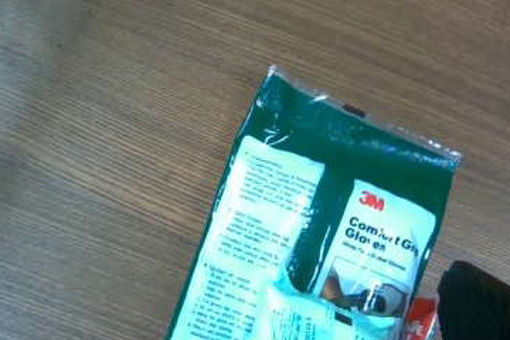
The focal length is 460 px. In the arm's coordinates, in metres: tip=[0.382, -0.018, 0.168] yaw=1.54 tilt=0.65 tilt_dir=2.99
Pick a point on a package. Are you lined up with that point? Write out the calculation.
Package: at (315, 269)
Going straight down, the gripper lands at: (171, 244)
Gap right in the picture ≈ 0.082 m
Gap up in the picture ≈ -0.013 m
Picture right, in the arm's axes = (cos(yaw), sin(yaw)) = (cos(1.54), sin(1.54)) = (0.031, 1.000)
Picture up, in the arm's axes = (-sin(yaw), cos(yaw)) = (-1.000, 0.031)
Move = gap right × picture right + gap up × picture up = 0.082 × (0.031, 1.000) + (-0.013) × (-1.000, 0.031) = (0.016, 0.082) m
Target = tip + move = (0.382, -0.018) + (0.016, 0.082) = (0.398, 0.064) m
Length of the move = √(0.016² + 0.082²) = 0.084 m
Lined up (within 0.02 m)? 0.084 ≥ 0.02, so no
